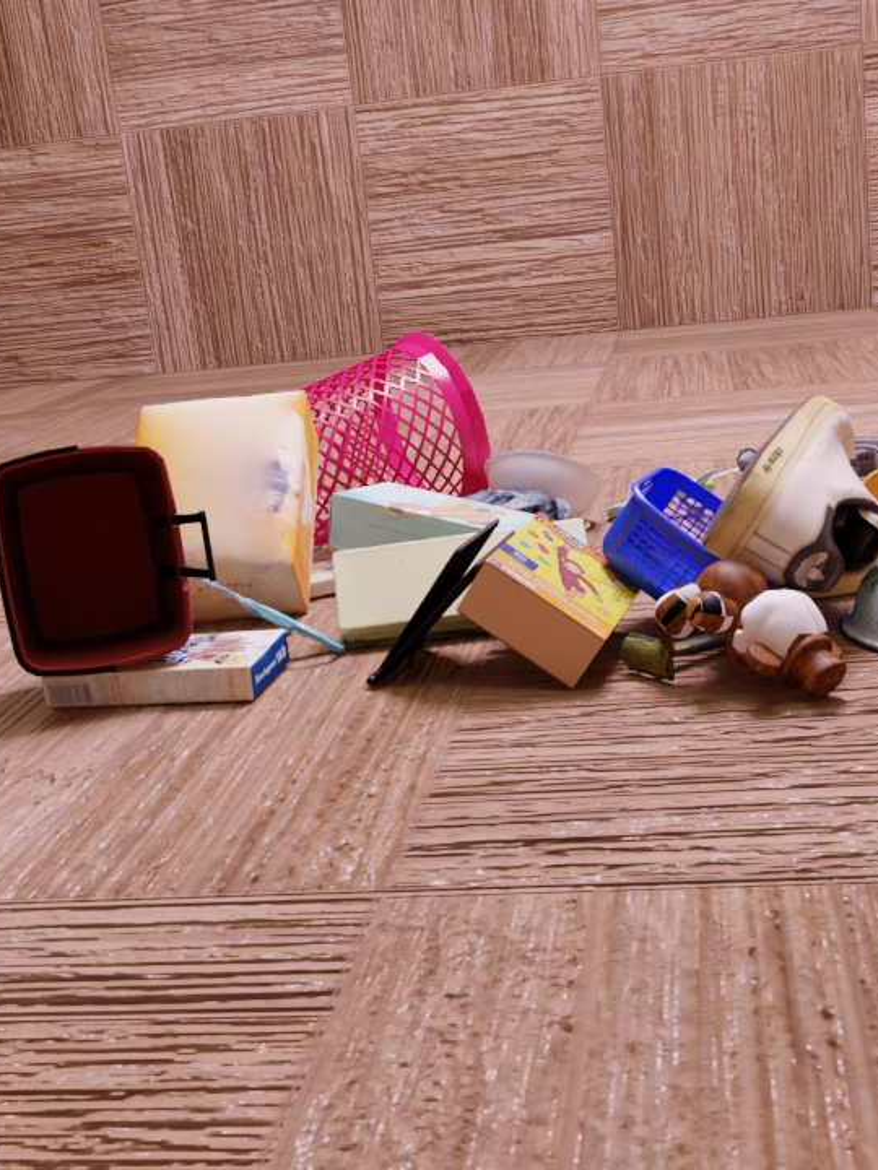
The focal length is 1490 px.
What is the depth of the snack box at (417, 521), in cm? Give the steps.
Edges: (327, 540), (532, 513)
Actual size ≈ 16.9 cm
Size in the image = √((532 − 327)² + (540 − 513)²) = 207 px
Depth = focal length × actual size ÷ size in the image = 1490 × 16.9 ÷ 207 = 121.6 cm
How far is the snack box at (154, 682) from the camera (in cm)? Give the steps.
Edges: (41, 682), (287, 661)
Actual size ≈ 16.8 cm
Size in the image = √((287 − 41)² + (682 − 661)²) = 247 px
Depth = focal length × actual size ÷ size in the image = 1490 × 16.8 ÷ 247 = 101.3 cm
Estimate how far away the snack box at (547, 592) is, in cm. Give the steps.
Edges: (488, 553), (610, 638)
Actual size ≈ 9.7 cm
Size in the image = √((610 − 488)² + (638 − 553)²) = 149 px
Depth = focal length × actual size ÷ size in the image = 1490 × 9.7 ÷ 149 = 97.0 cm
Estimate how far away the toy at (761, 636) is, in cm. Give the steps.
Edges: (660, 599), (845, 675)
Actual size ≈ 11.9 cm
Size in the image = √((845 − 660)² + (675 − 599)²) = 200 px
Depth = focal length × actual size ÷ size in the image = 1490 × 11.9 ÷ 200 = 88.7 cm
